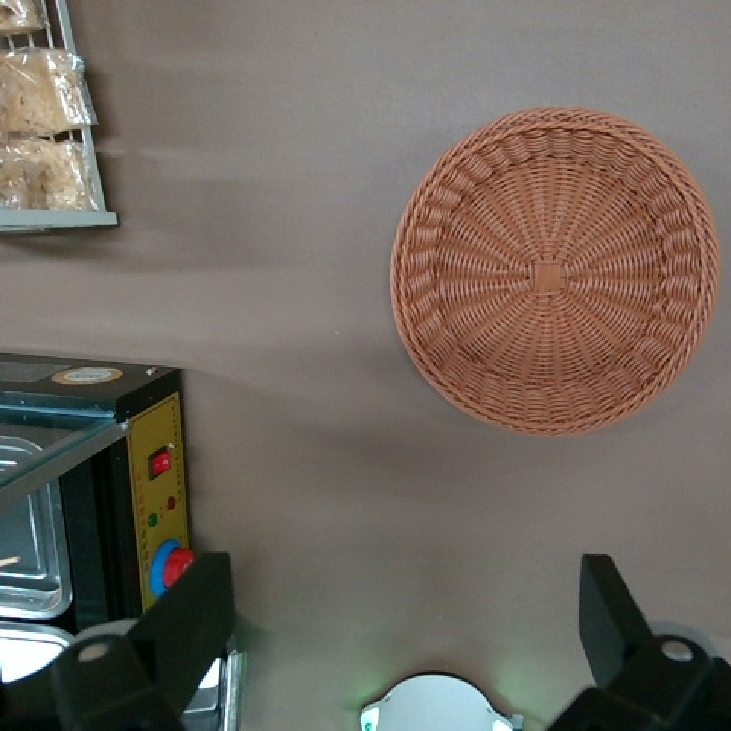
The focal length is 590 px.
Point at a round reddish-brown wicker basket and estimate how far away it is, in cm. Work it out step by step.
Location: (553, 274)
Endpoints: (392, 271), (718, 271)
Apparent span = 718 - 392 = 326 px
True span: about 29.0 cm
Depth = focal length * true span / apparent span = 590 * 29.0 / 326 = 52.5 cm
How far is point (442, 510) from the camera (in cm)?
65.7
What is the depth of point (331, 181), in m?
0.572
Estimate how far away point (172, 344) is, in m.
0.625
